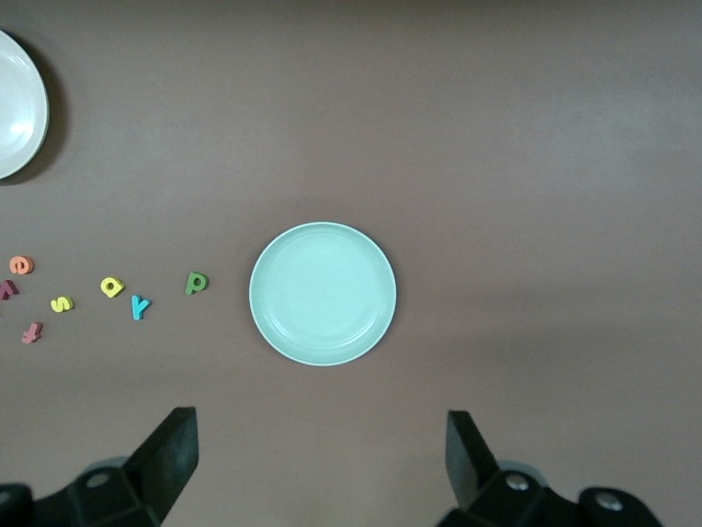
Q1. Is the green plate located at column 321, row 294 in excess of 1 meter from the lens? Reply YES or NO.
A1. NO

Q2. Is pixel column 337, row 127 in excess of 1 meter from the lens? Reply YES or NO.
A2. NO

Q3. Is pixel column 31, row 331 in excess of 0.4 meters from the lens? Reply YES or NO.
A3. YES

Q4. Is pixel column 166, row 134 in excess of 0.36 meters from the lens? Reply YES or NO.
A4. YES

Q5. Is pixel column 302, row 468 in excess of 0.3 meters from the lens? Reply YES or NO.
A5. YES

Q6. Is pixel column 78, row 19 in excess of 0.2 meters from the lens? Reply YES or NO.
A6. YES

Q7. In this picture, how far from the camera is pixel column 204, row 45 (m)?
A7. 0.549 meters

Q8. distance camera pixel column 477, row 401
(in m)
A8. 0.626 meters

